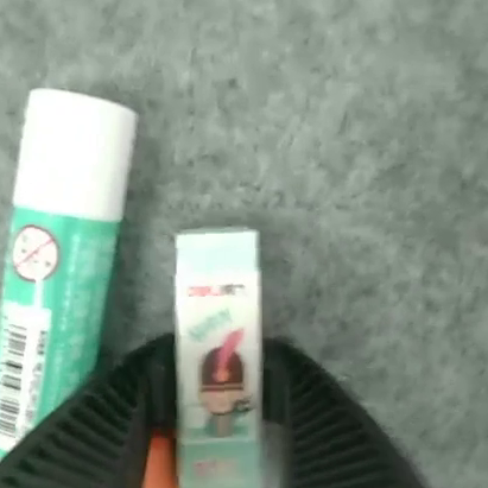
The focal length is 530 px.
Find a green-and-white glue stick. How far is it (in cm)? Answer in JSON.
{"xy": [57, 267], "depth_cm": 9.4}
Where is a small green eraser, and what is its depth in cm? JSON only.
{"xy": [217, 279], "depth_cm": 10.0}
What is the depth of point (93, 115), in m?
0.09
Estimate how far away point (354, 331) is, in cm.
12.4
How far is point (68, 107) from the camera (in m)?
0.09
